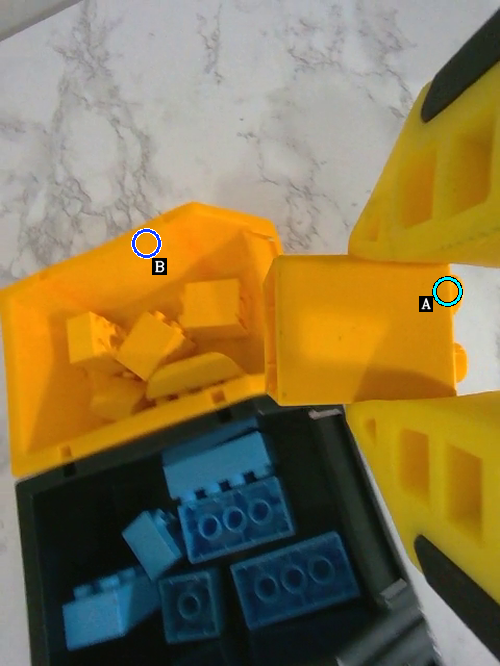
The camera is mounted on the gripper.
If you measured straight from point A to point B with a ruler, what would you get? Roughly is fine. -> Roughly 8 inches
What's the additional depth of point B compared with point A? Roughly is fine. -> Roughly 7 inches
